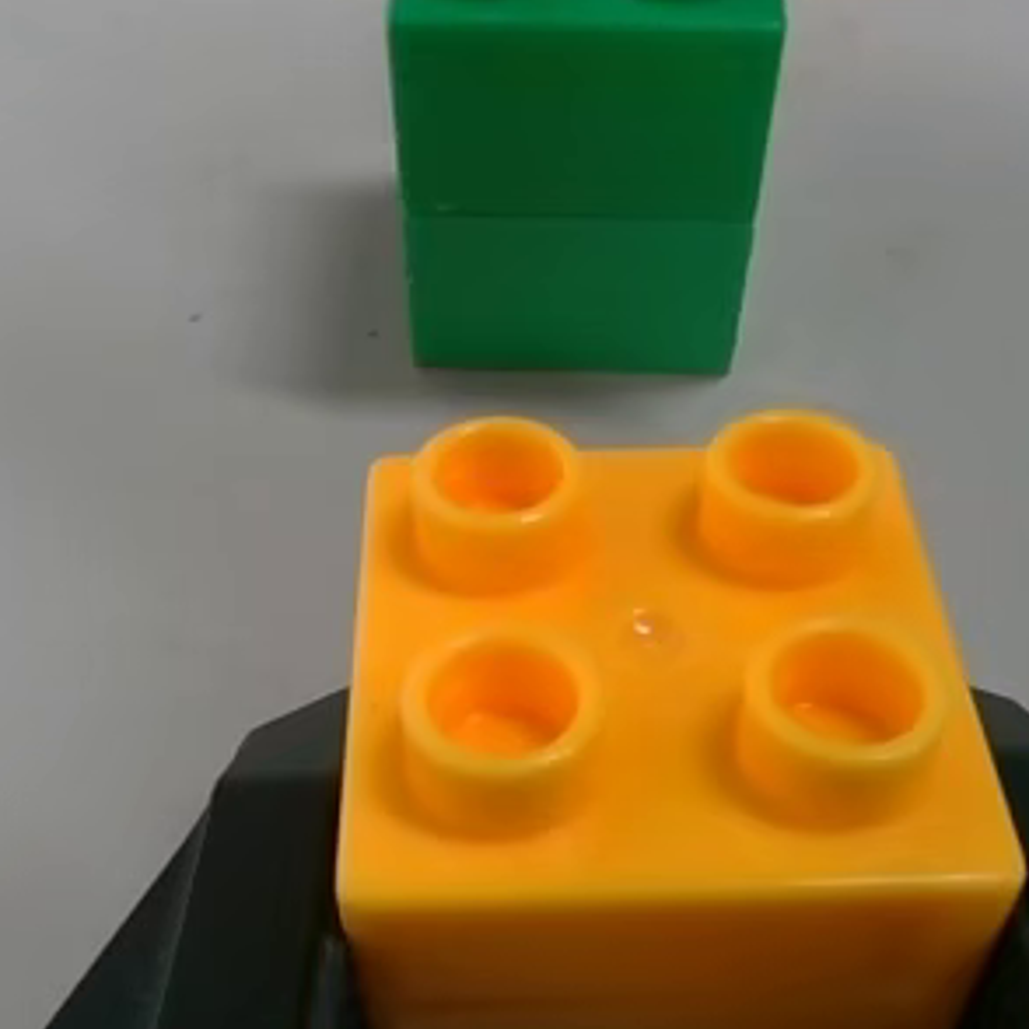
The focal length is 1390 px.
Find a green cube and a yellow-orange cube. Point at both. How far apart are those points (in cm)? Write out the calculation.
Green cube: at (589, 89), depth ≈ 10.9 cm
Yellow-orange cube: at (680, 824), depth ≈ 6.7 cm
Offset in the image plane ≈ 5.3 cm
Depth offset = 10.9 - 6.7 = 4.2 cm
Straight-line distance = sqrt(offset in the image plane^2 + depth offset^2) = sqrt(5.3^2 + 4.2^2) = 6.8 cm
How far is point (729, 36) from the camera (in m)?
0.105
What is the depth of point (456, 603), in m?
0.077
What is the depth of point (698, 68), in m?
0.107
